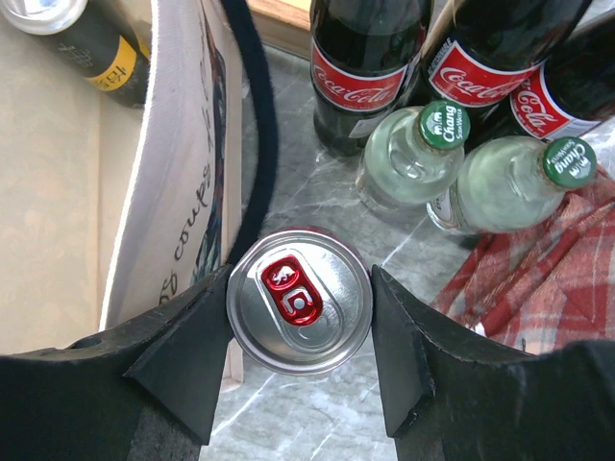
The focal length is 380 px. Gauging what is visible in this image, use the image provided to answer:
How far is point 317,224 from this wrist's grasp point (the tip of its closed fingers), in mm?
212

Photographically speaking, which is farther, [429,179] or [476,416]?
[429,179]

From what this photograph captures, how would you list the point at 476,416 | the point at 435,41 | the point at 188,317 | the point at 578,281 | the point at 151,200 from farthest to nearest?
the point at 578,281 → the point at 435,41 → the point at 151,200 → the point at 188,317 → the point at 476,416

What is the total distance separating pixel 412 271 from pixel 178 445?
0.295 metres

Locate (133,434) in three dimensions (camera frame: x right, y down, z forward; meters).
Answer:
(-0.034, 0.038, 0.070)

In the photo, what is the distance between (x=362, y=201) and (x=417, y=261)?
7.7 cm

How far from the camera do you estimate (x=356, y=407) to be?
34.8cm

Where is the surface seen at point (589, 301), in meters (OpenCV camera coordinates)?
(0.233, 0.062, 0.317)

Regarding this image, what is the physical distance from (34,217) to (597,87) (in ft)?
1.243

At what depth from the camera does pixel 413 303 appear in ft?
0.336

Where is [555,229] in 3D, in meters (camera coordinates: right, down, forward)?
(0.212, 0.001, 0.330)

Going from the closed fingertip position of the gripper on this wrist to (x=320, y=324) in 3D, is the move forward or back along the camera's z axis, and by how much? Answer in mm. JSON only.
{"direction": "back", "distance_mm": 19}

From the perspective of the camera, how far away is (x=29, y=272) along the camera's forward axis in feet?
0.911

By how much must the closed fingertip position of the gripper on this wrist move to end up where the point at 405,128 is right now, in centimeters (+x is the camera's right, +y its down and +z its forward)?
(5.9, -7.8, 7.3)

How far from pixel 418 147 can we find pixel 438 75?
0.178 feet

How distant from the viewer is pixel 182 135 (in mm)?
134

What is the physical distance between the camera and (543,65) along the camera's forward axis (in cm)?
21.7

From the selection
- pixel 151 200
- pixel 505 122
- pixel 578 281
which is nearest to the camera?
pixel 151 200

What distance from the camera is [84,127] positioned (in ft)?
1.121

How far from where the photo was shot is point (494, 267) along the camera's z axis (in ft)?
1.080

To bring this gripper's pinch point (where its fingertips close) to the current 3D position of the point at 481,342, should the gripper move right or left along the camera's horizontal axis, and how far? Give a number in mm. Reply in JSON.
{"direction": "right", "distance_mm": 39}

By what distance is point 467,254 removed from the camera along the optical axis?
1.167ft

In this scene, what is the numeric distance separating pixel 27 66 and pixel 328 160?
247 millimetres

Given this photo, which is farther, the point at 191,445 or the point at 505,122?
the point at 505,122

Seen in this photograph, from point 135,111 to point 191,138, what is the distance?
26.7 centimetres

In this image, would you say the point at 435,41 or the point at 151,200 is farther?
the point at 435,41

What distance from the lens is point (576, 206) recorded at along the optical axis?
13.03 inches
